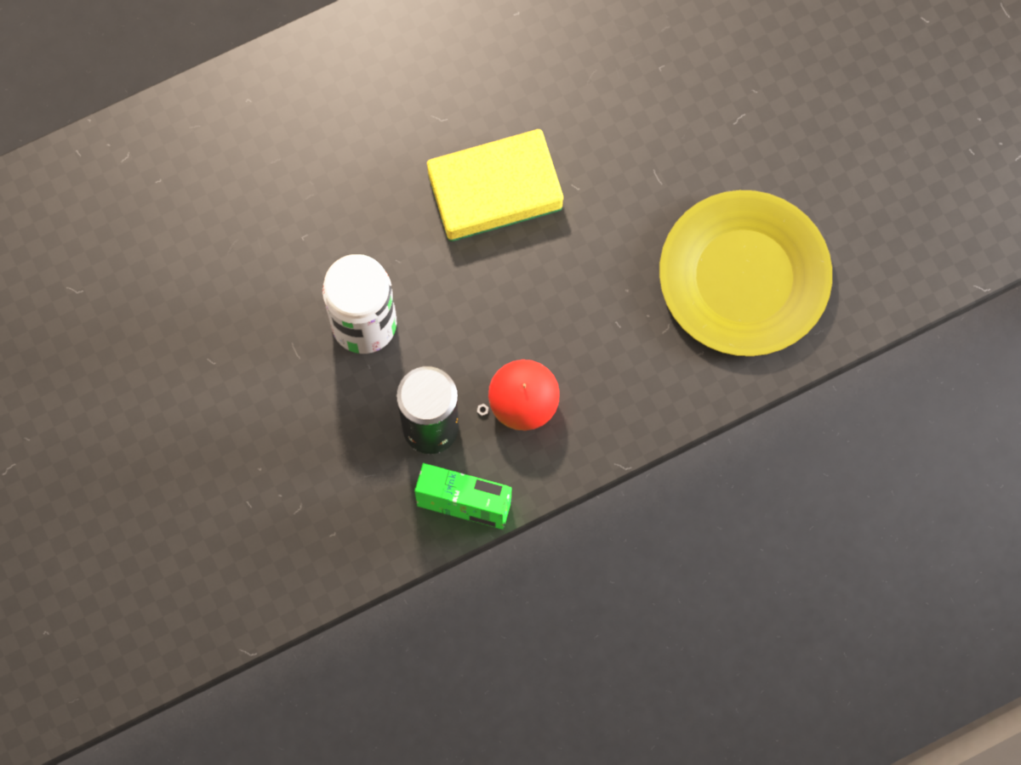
| camera range to the box at (463, 496) | 2.02m |
| farther of the jar at (360, 303) and the point at (763, 454) | the point at (763, 454) |
| the sponge at (494, 185) depth value | 2.13m |
| farthest of the point at (102, 89) and the point at (469, 233) | the point at (102, 89) |
| 3D dist the box at (463, 496) to the jar at (360, 303) | 0.20m |
